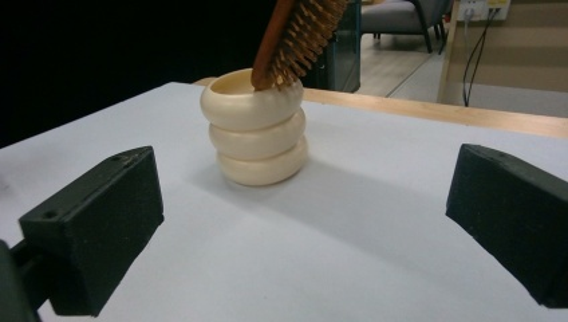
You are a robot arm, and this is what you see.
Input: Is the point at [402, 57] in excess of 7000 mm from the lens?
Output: no
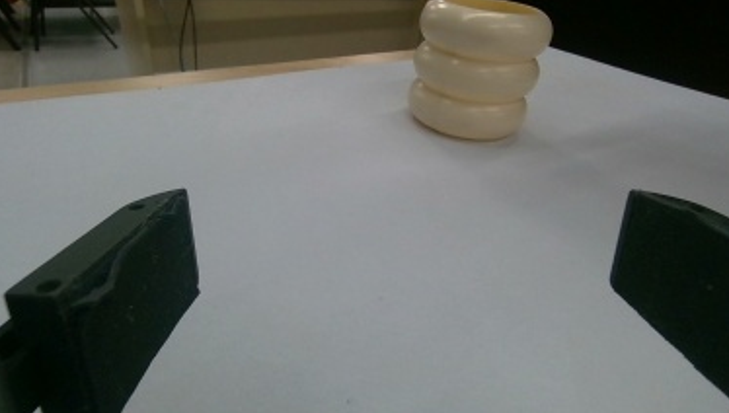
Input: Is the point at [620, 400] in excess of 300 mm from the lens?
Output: no
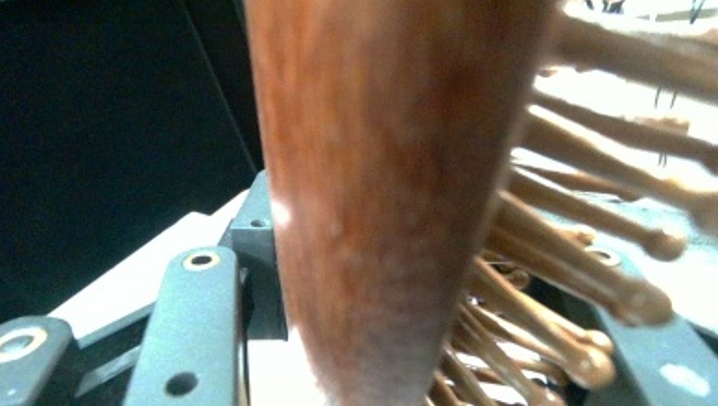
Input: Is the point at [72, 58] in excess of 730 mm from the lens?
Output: yes
